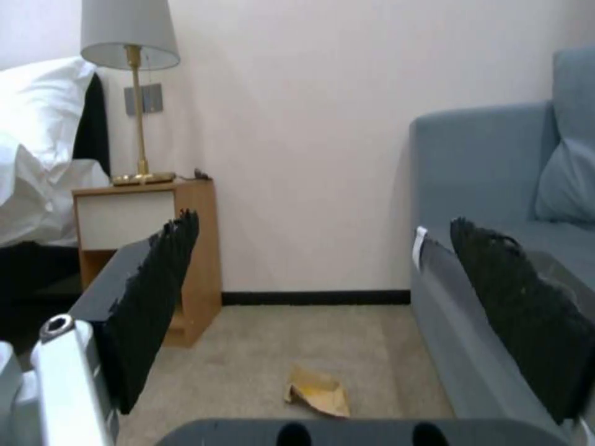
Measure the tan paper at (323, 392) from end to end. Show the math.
Actual size ≈ 15.8 cm
Edge pixels: (287, 382), (347, 400)
Size in the image = sqrt((347 - 287)^2 + (400 - 382)^2) = 63 px
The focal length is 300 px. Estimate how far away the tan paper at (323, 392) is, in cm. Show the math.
Depth = focal length * actual size / size in the image = 300 * 15.8 / 63 = 75.2 cm
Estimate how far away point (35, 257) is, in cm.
101.3
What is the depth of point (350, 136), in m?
1.231
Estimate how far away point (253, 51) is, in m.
1.250
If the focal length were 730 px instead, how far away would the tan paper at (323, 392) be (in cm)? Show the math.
Depth = focal length * actual size / size in the image = 730 * 15.8 / 63 = 183.1 cm
